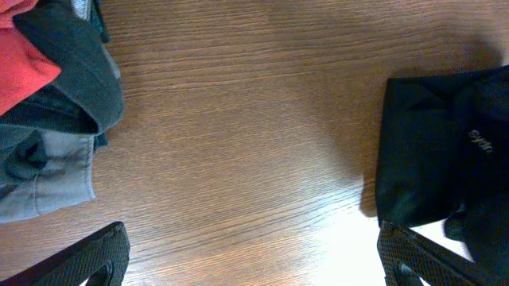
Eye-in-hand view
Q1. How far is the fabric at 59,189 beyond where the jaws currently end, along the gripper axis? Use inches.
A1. That'd be 3.0 in.

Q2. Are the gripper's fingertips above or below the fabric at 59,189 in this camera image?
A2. The gripper's fingertips appear below the fabric at 59,189 in the camera image.

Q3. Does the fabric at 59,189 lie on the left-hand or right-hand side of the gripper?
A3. Confirmed: left.

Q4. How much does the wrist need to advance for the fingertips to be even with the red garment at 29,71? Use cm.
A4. I'd say 6.3 cm.

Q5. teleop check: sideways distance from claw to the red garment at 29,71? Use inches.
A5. Best guess: 4.5 in left.

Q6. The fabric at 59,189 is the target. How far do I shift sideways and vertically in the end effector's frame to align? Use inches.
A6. The gripper should go 5.4 in left and 1.4 in down.

